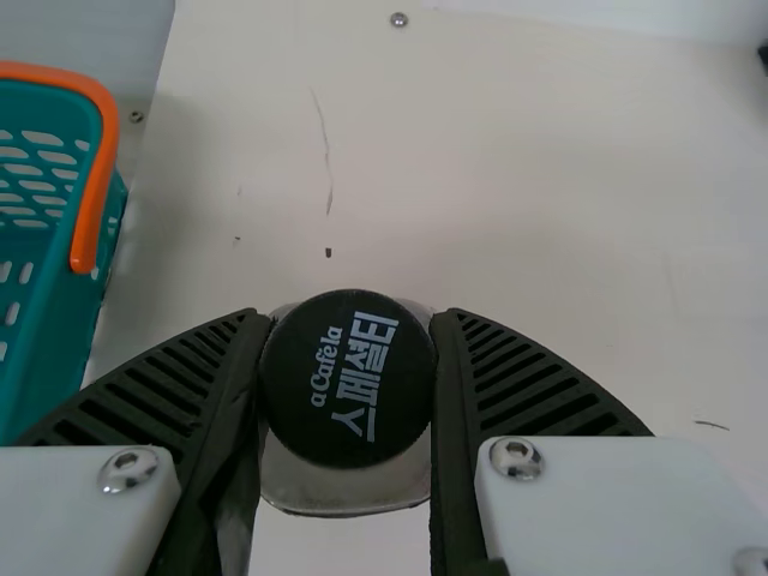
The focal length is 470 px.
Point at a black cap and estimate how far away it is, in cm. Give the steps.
Pixel: (348, 363)
Edge pixels: (348, 289), (348, 467)
Apparent size = 467 - 289 = 178 px
Physical size ≈ 3.7 cm
Distance = focal length × physical size / apparent size = 470 × 3.7 / 178 = 9.8 cm
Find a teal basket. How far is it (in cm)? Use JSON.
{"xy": [52, 125], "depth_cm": 29.0}
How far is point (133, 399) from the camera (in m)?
0.09
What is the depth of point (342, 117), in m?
0.34
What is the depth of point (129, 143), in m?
0.32
